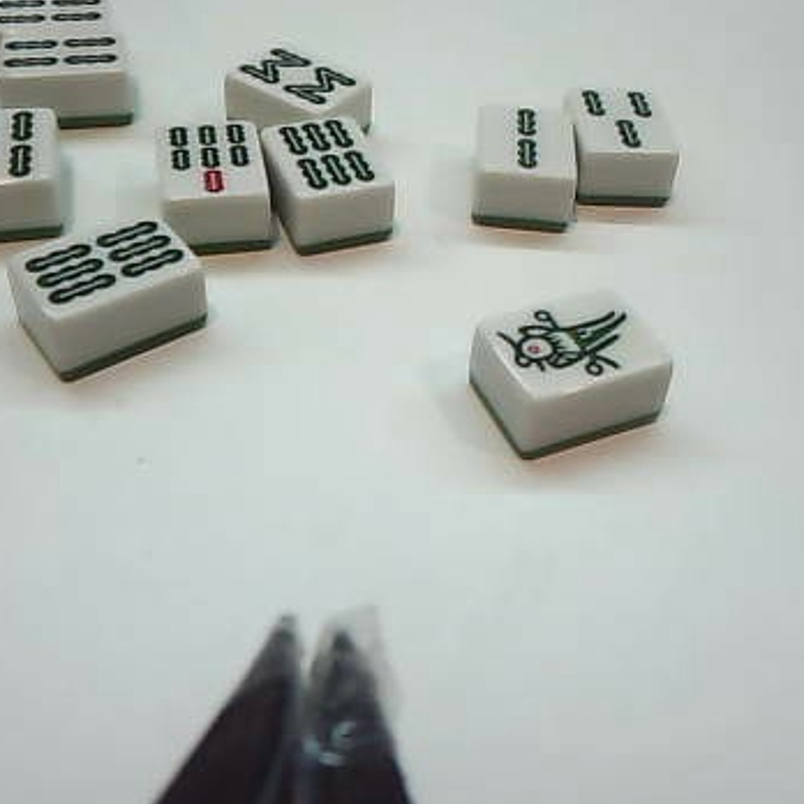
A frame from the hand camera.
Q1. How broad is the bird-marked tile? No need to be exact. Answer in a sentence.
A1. A gripper closing on the bird-marked tile needs an opening of about 5 cm.

